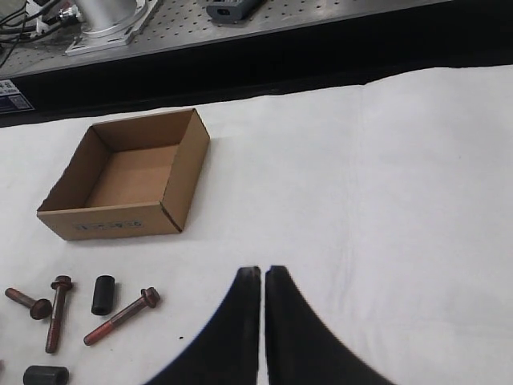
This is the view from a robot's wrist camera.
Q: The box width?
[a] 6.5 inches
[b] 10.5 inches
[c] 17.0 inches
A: [a]
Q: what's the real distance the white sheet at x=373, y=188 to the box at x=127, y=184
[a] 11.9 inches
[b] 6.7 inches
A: [a]
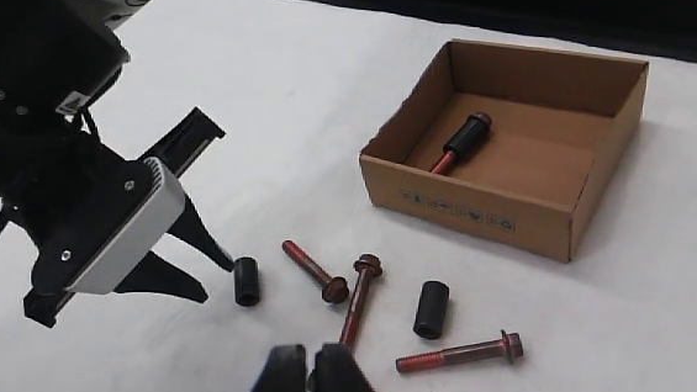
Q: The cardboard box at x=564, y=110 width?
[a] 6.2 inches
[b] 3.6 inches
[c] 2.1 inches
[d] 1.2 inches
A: [a]
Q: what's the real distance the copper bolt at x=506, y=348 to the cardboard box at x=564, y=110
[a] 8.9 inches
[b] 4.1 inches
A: [a]
